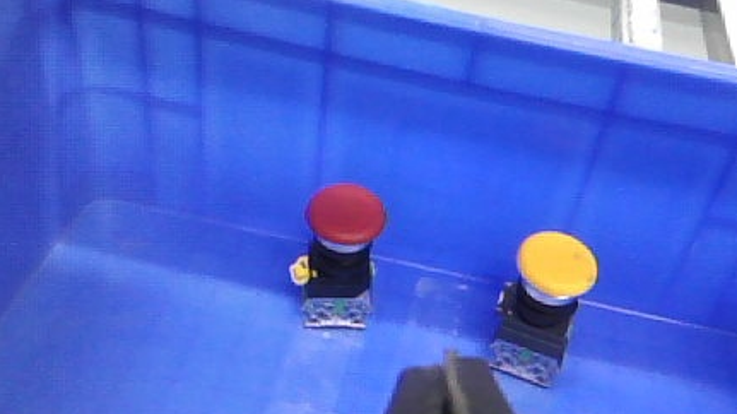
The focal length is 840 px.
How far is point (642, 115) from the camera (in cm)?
39.9
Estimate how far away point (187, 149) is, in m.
0.45
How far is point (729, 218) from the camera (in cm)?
42.9
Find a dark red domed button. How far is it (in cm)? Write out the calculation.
Location: (344, 214)
Endpoints: (306, 213), (385, 213)
Span in the image = 385 − 306 = 79 px
True span ≈ 3.7 cm
Distance = focal length × true span / span in the image = 840 × 3.7 / 79 = 39.3 cm
